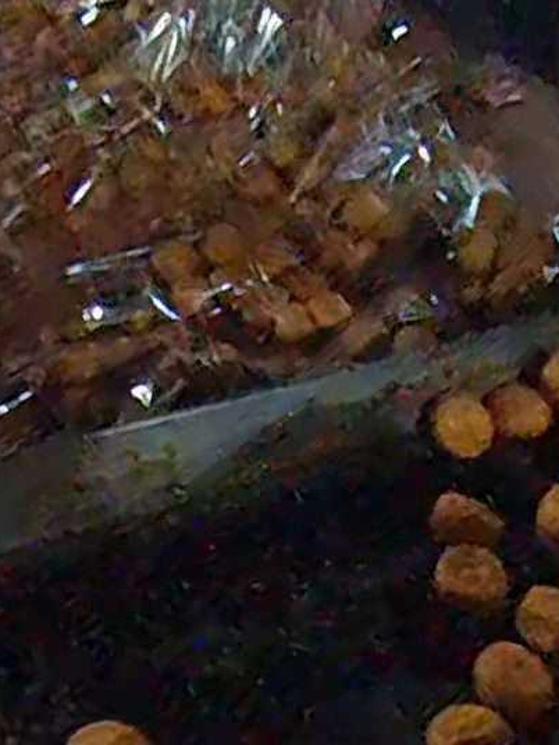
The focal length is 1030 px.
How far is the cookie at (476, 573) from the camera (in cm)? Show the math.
Endpoints: (433, 577), (509, 577)
Actual size ≈ 4.7 cm
Size in pixels = 509 − 433 = 76 px
Distance from the camera = focal length × actual size / size in pixels = 1030 × 4.7 / 76 = 63.7 cm
